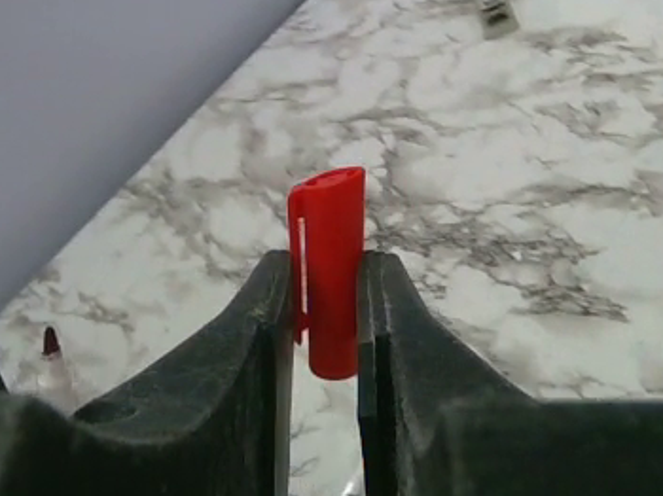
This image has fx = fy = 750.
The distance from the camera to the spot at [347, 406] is 488 millimetres.
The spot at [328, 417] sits 489 millimetres from the camera.
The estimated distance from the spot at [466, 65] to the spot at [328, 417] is 352 millimetres.
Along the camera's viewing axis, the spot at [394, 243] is 562 millimetres out.
